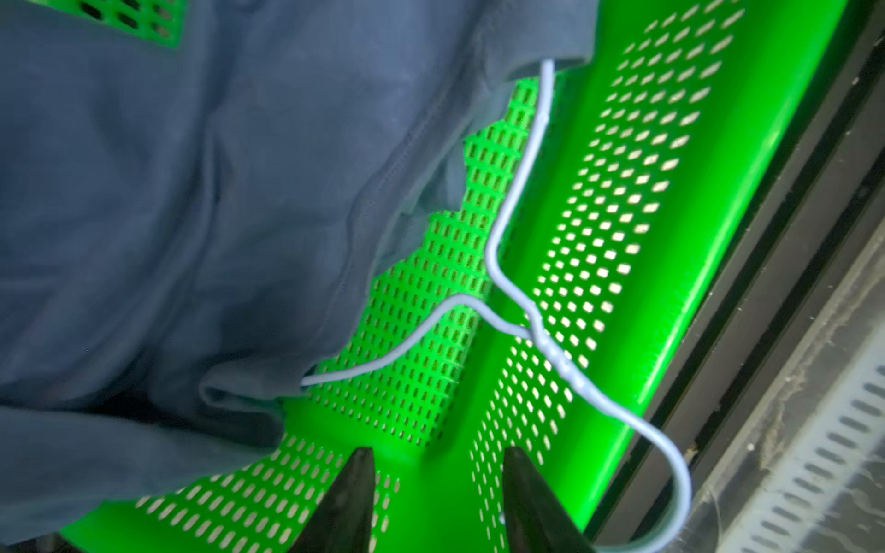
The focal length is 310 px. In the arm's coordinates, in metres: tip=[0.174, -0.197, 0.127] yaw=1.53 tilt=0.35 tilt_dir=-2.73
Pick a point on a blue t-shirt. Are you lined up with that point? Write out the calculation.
Blue t-shirt: at (191, 216)
Going straight down, the gripper lands at: (464, 337)
Offset right in the picture ≈ -0.114 m
Offset up in the picture ≈ 0.071 m
Picture right, in the arm's axes = (cos(yaw), sin(yaw)) = (cos(1.53), sin(1.53)) = (0.041, 0.999)
Picture up, in the arm's axes = (-sin(yaw), cos(yaw)) = (-0.999, 0.041)
Move = offset right * picture right + offset up * picture up = -0.114 * (0.041, 0.999) + 0.071 * (-0.999, 0.041) = (-0.076, -0.111) m
New position = tip + move = (0.174, -0.197) + (-0.076, -0.111) = (0.098, -0.308) m
Distance to move = sqrt((-0.076)^2 + (-0.111)^2) = 0.135 m
Lined up (within 0.02 m)? 0.135 >= 0.02, so no
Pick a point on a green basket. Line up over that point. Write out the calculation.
Green basket: at (598, 240)
Going straight down, the gripper lands at: (464, 337)
Offset right in the picture ≈ 0.061 m
Offset up in the picture ≈ 0.061 m
Picture right, in the arm's axes = (cos(yaw), sin(yaw)) = (cos(1.53), sin(1.53)) = (0.041, 0.999)
Picture up, in the arm's axes = (-sin(yaw), cos(yaw)) = (-0.999, 0.041)
Move = offset right * picture right + offset up * picture up = 0.061 * (0.041, 0.999) + 0.061 * (-0.999, 0.041) = (-0.058, 0.063) m
New position = tip + move = (0.174, -0.197) + (-0.058, 0.063) = (0.116, -0.134) m
Distance to move = sqrt((-0.058)^2 + 0.063^2) = 0.086 m
Lined up before the move (within 0.02 m)? 0.086 >= 0.02, so no
